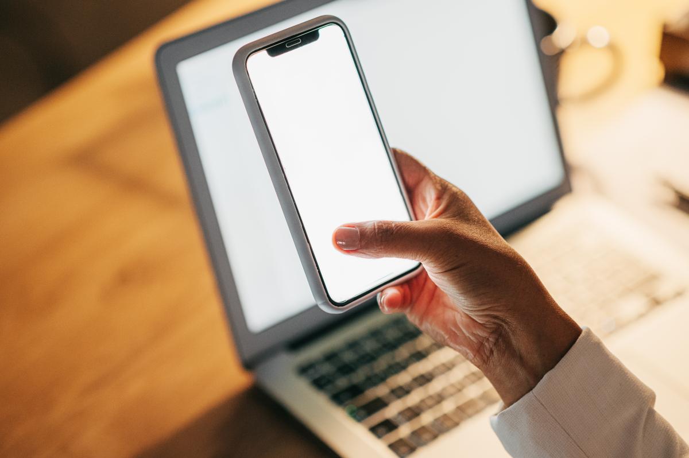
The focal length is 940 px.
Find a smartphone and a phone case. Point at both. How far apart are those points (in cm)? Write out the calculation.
Smartphone: at (324, 154), depth ≈ 47.1 cm
Phone case: at (278, 166), depth ≈ 45.1 cm
Difference in the image plane ≈ 2.3 cm
Depth difference = 47.1 − 45.1 = 2.0 cm
Distance = √(difference in the image plane² + depth difference²) = √(2.3² + 2.0²) = 3.0 cm
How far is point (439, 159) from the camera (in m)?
0.555
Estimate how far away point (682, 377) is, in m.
0.511
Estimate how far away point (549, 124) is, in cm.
57.9
